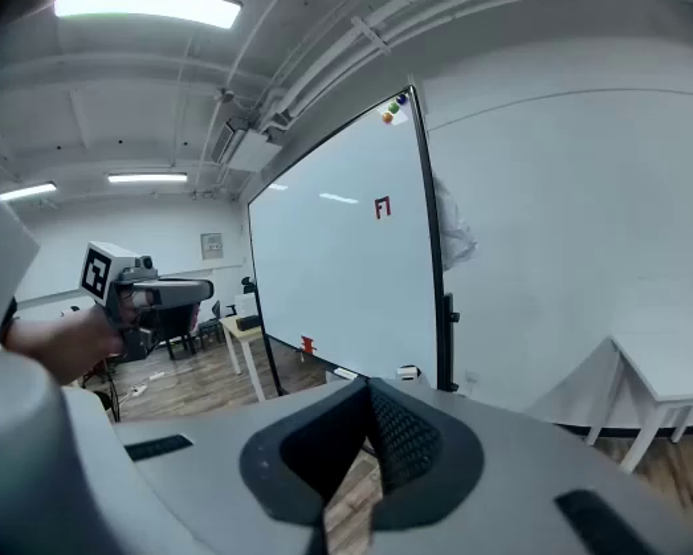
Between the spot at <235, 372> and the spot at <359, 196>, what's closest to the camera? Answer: spot at <359, 196>
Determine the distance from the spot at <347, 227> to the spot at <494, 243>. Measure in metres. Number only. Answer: 0.948
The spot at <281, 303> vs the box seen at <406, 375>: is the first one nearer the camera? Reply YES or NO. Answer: NO
